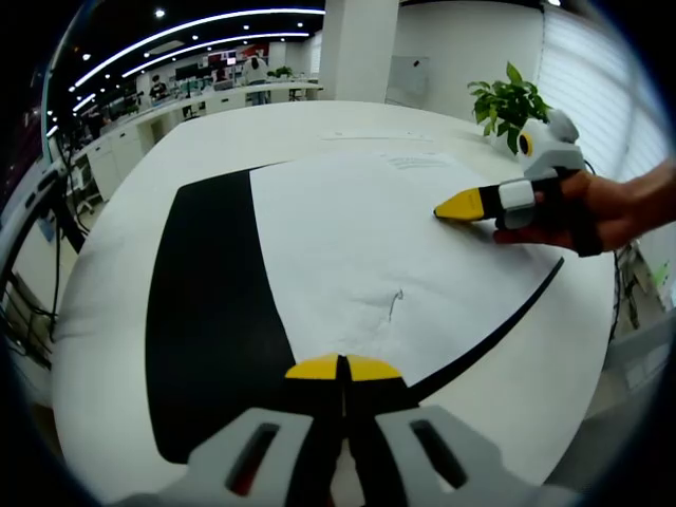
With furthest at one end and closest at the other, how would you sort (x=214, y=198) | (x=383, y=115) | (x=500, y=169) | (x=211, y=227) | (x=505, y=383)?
(x=383, y=115) > (x=500, y=169) > (x=214, y=198) > (x=211, y=227) > (x=505, y=383)

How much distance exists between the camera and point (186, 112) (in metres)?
3.61

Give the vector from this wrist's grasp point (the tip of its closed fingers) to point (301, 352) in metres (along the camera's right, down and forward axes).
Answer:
(-0.027, 0.000, 0.006)

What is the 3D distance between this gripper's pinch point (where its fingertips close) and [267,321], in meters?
0.06

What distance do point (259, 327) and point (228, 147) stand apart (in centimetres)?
37.7

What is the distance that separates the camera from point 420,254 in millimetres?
182

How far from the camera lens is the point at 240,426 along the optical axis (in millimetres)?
47

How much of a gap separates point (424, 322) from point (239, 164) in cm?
32.4

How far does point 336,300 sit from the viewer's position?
148 mm

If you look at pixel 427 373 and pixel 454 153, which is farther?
pixel 454 153

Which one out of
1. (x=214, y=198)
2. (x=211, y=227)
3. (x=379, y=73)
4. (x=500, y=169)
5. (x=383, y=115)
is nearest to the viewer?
(x=211, y=227)

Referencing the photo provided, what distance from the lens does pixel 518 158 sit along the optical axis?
0.63 metres

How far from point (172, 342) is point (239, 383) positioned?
0.195 ft

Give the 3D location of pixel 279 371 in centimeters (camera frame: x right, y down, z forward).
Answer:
(-3.6, 6.9, 11.4)

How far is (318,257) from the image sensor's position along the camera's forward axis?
0.17 metres

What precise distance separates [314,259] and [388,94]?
3918mm

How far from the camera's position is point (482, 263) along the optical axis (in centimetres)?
17.7

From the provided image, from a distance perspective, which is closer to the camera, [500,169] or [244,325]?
[244,325]

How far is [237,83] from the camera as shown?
2.88 m

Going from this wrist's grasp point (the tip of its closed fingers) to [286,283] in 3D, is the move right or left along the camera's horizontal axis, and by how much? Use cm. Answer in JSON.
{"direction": "left", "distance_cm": 4.2}

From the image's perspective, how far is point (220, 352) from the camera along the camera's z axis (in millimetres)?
116

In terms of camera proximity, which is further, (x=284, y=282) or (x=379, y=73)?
(x=379, y=73)

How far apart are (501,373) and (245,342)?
18.1 centimetres

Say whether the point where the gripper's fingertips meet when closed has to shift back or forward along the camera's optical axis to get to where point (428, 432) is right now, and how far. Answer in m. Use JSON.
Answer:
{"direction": "back", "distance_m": 0.068}

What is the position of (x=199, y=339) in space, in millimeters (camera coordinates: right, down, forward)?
(-95, 58, 119)

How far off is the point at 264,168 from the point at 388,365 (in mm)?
286

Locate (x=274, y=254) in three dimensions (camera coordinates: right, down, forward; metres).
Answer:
(-0.054, 0.000, 0.175)
